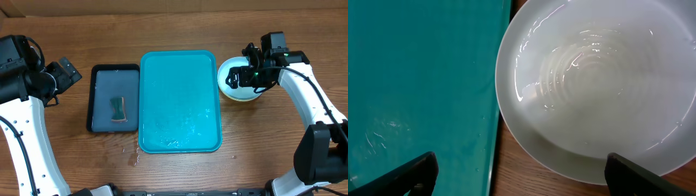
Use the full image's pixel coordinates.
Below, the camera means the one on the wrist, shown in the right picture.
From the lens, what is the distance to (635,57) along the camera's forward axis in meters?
0.156

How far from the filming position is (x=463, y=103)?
0.739 feet

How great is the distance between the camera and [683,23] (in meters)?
0.137

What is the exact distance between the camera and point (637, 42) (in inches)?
6.06

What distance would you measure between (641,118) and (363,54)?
0.383 metres

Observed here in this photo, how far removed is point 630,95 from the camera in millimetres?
162

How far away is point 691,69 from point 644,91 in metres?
0.035

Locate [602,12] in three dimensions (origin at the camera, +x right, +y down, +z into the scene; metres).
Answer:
(0.074, -0.077, 0.158)

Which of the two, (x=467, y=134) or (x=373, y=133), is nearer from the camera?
(x=467, y=134)

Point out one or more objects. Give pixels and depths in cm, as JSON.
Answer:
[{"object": "turquoise tray", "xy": [418, 81], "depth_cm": 24.4}, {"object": "pale plate", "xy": [593, 81], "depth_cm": 17.0}]

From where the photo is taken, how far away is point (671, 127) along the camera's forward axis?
152mm

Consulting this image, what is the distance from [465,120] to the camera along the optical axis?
22.7cm

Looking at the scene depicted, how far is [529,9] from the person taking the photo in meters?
0.163

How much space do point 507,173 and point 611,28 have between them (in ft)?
0.643

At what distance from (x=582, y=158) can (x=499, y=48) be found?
13.7 centimetres

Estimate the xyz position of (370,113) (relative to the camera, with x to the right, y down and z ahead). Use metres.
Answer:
(-0.244, 0.026, 0.284)

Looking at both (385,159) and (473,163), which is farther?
(385,159)

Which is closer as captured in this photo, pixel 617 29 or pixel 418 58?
pixel 617 29
